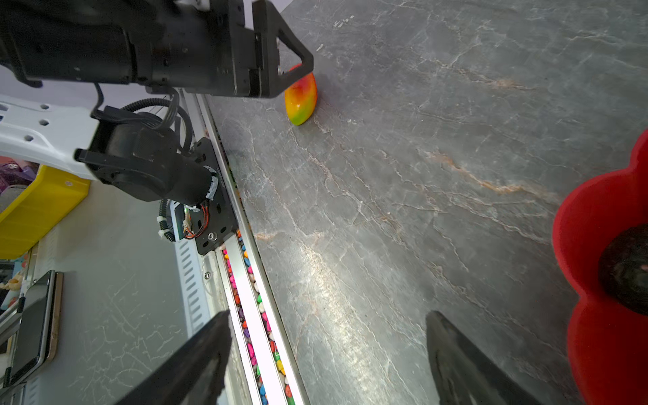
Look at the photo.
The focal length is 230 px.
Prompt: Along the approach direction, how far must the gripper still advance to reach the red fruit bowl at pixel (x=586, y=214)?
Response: 7.1cm

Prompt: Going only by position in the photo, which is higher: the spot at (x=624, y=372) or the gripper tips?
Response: the gripper tips

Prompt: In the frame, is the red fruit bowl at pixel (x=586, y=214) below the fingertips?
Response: no

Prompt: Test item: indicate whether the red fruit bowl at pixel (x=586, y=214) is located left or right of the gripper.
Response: right

